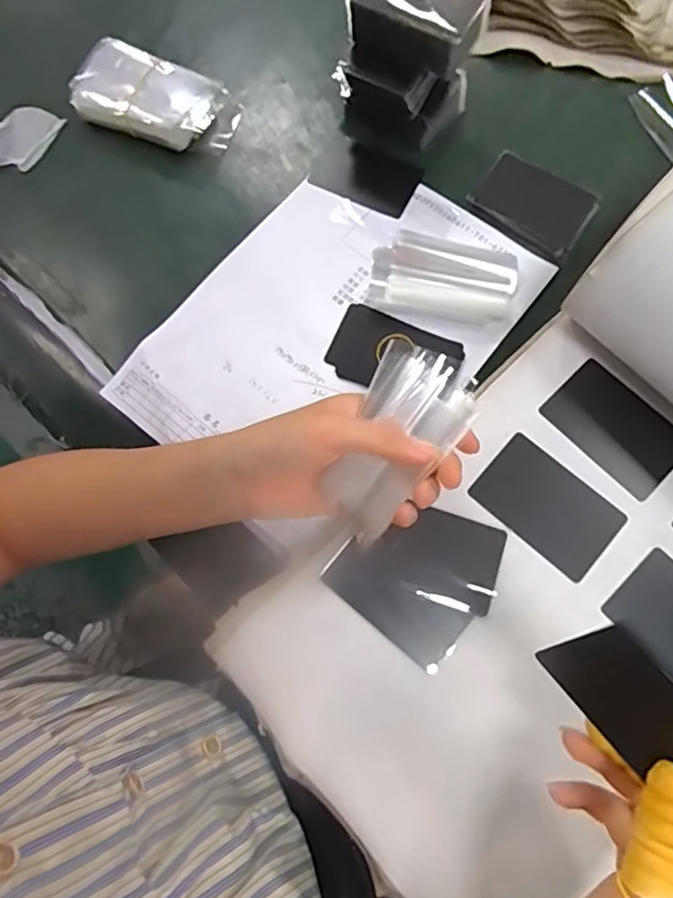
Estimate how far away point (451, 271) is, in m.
0.436
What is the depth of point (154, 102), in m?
0.459
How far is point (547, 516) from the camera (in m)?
0.348
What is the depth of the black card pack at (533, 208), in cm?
45.9
